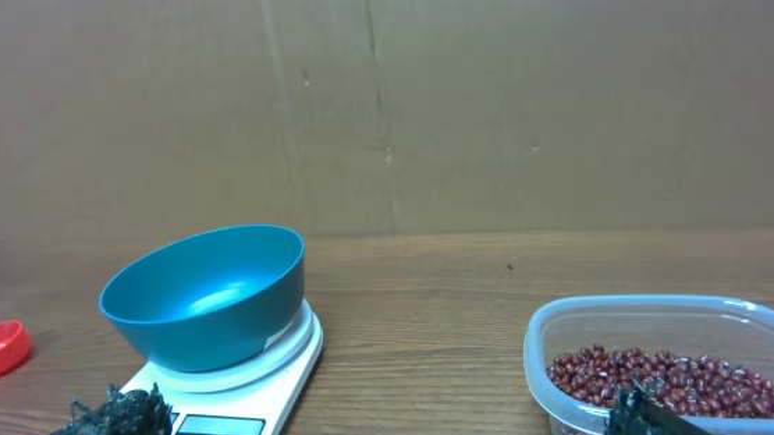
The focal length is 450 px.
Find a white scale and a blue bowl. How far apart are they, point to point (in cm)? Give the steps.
White scale: at (233, 403), depth ≈ 34.1 cm
Blue bowl: at (215, 292), depth ≈ 45.3 cm
Gap in the image plane ≈ 9.3 cm
Depth gap = 45.3 − 34.1 = 11.2 cm
Straight-line distance = √(gap in the image plane² + depth gap²) = √(9.3² + 11.2²) = 14.6 cm
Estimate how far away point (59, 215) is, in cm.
79.7
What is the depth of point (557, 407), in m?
0.240
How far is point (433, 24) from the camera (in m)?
0.530
